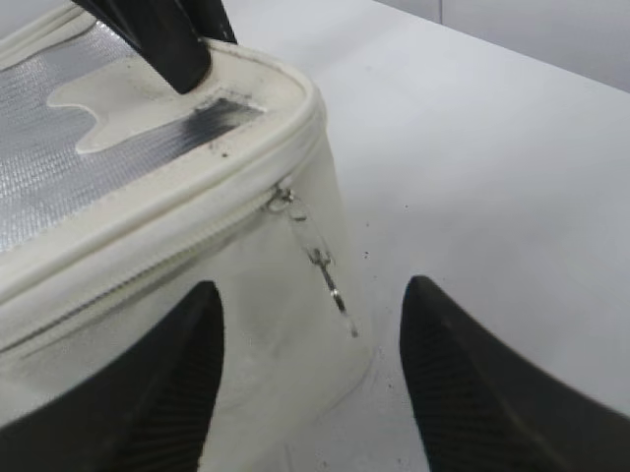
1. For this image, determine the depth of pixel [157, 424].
around 7.5 cm
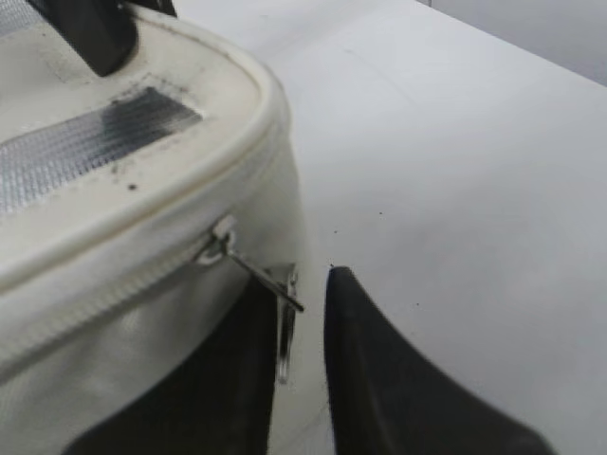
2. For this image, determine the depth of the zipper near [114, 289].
around 7.7 cm
